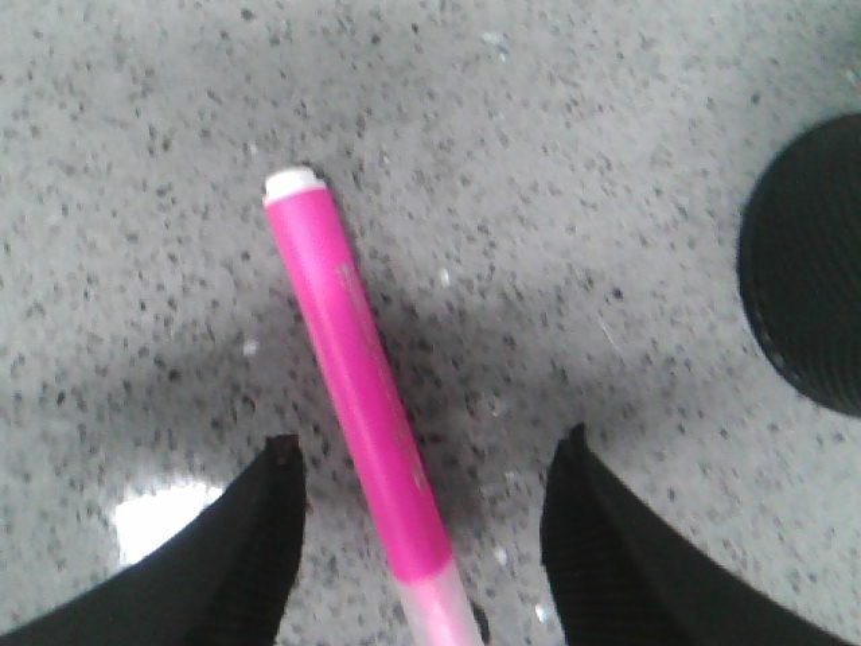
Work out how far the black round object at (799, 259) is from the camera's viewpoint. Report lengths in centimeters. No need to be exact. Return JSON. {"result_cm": 16}
